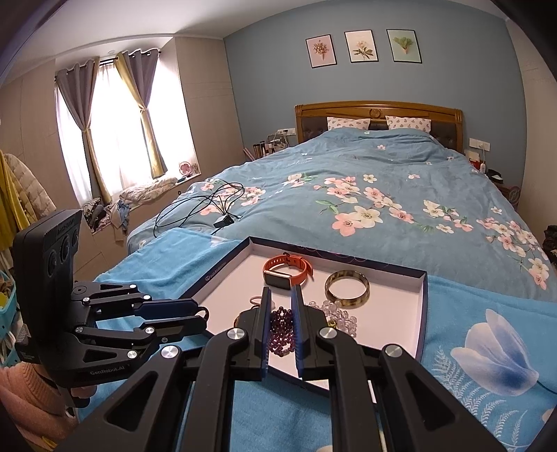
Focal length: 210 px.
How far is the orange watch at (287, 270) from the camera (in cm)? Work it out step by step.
Physical span ~ 7.0 cm
Opposite edges: (264, 281), (308, 261)
Apparent span = sqrt((308 - 264)**2 + (281 - 261)**2) = 48 px
Depth = focal length * physical span / apparent span = 210 * 7.0 / 48 = 30.6 cm
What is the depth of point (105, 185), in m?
1.653
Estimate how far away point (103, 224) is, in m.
1.499
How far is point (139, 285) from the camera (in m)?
0.337
